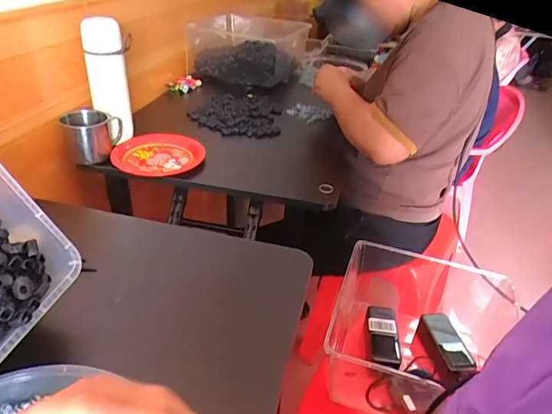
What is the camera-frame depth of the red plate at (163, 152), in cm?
82.3
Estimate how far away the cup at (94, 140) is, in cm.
79.2
